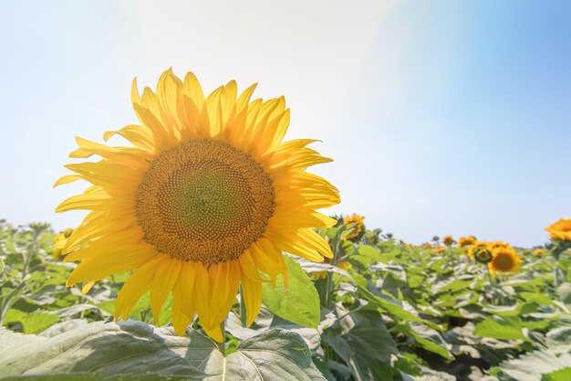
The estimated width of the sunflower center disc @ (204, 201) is 13.2cm.
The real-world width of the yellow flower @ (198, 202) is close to 27.8cm.
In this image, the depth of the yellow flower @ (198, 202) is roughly 43.4cm.
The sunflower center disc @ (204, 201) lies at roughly 43.5cm from the camera.
